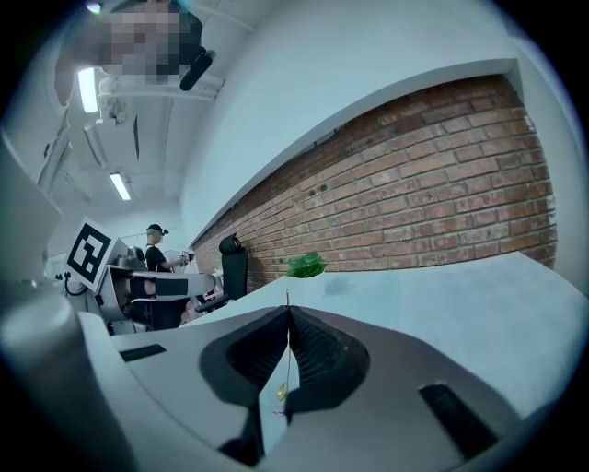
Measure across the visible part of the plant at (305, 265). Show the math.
Actual size: about 13.8 cm
Edges: (287, 272), (323, 260)
Size in pixels = sqrt((323 - 287)^2 + (272 - 260)^2) = 38 px
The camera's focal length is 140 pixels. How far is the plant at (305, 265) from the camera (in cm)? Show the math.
Distance from the camera = focal length * actual size / size in pixels = 140 * 13.8 / 38 = 50.8 cm
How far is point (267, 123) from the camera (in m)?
0.653
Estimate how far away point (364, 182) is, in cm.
53.5
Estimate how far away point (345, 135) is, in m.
0.536
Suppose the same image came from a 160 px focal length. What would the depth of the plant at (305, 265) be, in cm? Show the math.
Distance from the camera = focal length * actual size / size in pixels = 160 * 13.8 / 38 = 58.1 cm
